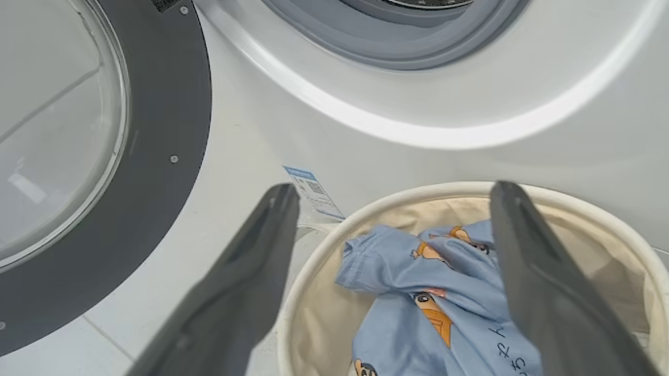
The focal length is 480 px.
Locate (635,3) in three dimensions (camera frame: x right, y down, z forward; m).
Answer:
(0.188, -0.116, 0.273)

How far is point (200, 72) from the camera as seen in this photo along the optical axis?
554 millimetres

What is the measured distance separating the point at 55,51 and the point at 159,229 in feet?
0.670

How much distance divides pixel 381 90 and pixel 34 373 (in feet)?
2.891

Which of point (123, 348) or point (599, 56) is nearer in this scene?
point (599, 56)

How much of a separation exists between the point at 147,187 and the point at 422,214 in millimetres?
291

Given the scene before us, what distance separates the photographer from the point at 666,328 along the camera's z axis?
28.6 centimetres

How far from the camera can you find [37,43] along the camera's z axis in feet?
1.460

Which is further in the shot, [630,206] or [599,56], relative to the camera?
[630,206]

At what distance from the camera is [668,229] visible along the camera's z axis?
0.371m

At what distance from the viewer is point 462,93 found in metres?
0.432

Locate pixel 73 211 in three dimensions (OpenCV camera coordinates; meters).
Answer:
(-0.248, 0.022, 0.492)

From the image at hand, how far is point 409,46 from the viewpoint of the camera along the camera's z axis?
0.431 m

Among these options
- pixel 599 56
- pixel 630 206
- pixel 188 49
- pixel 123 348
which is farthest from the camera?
pixel 123 348

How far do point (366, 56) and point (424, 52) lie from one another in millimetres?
77

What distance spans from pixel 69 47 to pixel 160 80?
3.39 inches

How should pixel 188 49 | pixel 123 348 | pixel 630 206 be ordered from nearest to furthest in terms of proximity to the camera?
pixel 630 206
pixel 188 49
pixel 123 348

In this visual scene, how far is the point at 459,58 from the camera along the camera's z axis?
406 mm

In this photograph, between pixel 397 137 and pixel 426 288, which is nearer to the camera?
pixel 426 288

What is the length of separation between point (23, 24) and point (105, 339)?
2.196 ft

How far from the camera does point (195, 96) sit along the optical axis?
21.86 inches

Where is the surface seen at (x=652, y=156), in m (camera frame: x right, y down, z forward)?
(0.236, -0.023, 0.328)

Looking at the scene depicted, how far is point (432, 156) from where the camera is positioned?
49.5cm
